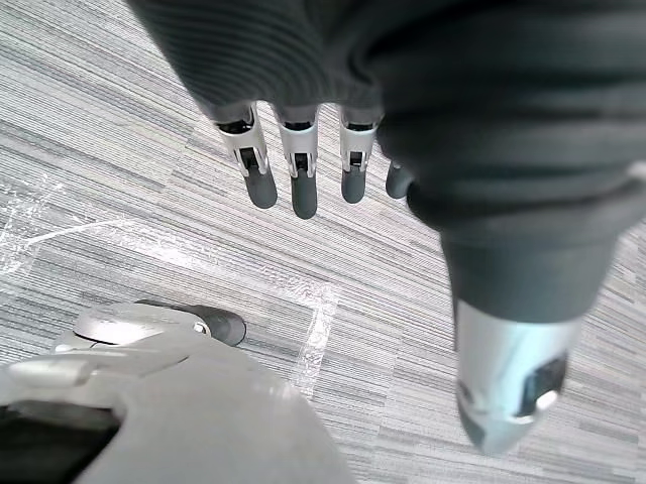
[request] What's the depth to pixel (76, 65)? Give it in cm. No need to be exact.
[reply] 49 cm
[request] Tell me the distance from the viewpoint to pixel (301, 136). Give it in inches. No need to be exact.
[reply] 5 in
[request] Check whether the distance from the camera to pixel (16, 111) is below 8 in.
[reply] no
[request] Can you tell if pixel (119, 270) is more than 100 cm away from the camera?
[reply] no
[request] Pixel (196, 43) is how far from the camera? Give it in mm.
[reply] 66 mm
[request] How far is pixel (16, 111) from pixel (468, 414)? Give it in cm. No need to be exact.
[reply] 69 cm
